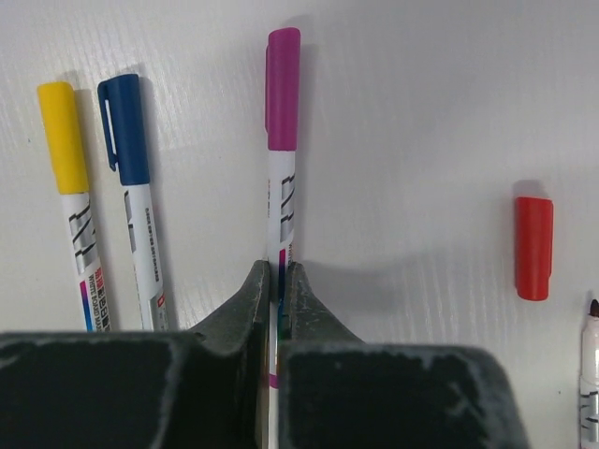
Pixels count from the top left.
Input: Is the pixel column number of the blue cap at (119, 91) higher than that of the image's centre column?
Output: no
Input: After the wrist spins the camera 180 degrees about its viewing axis, where does the blue cap at (119, 91) appear, right or left?
Output: right
